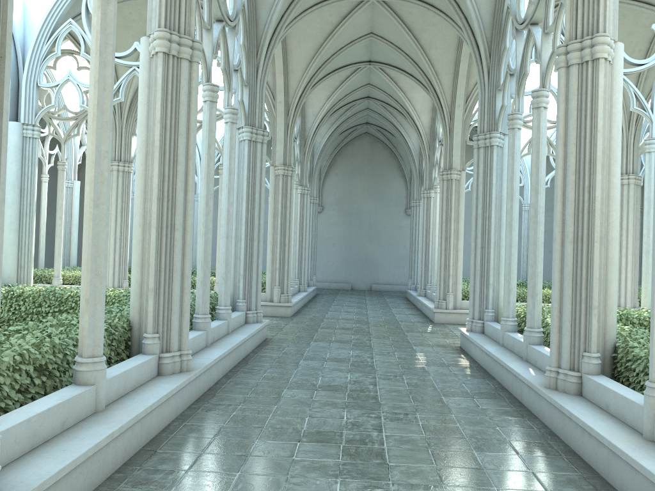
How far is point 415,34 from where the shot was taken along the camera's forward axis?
46.3 feet

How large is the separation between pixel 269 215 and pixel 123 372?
10565mm

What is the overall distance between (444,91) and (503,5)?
488cm

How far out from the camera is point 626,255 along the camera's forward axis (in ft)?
48.7

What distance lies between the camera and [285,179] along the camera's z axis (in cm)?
1539

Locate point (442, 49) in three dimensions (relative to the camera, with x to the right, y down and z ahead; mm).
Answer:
(2924, -4965, 14365)

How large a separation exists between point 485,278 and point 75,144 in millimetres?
16679

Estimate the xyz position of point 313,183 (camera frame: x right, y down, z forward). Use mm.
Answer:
(-570, -2585, 23507)

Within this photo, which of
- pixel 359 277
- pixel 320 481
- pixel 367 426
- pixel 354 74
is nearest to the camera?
pixel 320 481

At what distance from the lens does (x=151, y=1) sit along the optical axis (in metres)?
6.21

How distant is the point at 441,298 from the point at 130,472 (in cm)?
1176

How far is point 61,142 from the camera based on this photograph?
15998mm

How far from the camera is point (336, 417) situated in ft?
19.6

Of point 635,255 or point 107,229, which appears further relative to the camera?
point 635,255

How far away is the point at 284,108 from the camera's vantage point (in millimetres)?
15284

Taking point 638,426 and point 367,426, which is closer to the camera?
point 638,426

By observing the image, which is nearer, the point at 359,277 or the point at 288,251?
the point at 288,251

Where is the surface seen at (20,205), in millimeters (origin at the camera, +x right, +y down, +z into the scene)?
(-6011, -782, 11093)

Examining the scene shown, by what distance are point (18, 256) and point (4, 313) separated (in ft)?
4.83

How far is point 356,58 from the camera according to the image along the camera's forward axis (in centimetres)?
1703

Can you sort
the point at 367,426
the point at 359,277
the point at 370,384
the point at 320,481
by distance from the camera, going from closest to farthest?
1. the point at 320,481
2. the point at 367,426
3. the point at 370,384
4. the point at 359,277

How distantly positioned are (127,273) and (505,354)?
11210mm

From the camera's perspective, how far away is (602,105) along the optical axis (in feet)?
19.0
